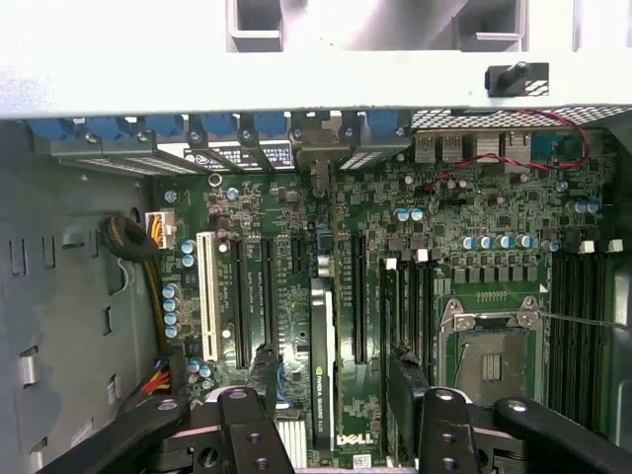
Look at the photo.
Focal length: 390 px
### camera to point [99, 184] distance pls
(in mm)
around 203 millimeters

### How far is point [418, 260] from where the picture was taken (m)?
around 0.253 meters

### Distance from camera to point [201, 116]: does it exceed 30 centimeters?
no

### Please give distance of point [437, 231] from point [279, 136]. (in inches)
around 6.1 inches

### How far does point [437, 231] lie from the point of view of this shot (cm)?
around 26.9 centimeters

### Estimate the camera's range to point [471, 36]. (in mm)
around 247 millimeters

